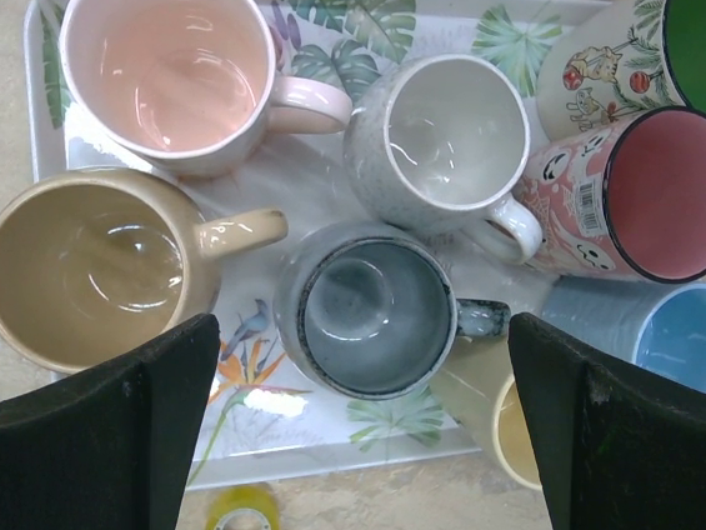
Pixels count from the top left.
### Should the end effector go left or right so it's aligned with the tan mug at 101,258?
left

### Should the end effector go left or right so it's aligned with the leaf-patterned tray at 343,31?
left

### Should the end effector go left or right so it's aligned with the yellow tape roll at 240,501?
left

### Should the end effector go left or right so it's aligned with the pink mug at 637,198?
right

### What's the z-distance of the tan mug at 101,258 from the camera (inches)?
10.6

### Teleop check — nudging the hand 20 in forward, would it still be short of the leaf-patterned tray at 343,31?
nope

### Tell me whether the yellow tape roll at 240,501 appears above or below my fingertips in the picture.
below

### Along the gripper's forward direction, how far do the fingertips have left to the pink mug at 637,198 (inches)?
5.5

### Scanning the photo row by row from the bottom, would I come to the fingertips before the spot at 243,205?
yep

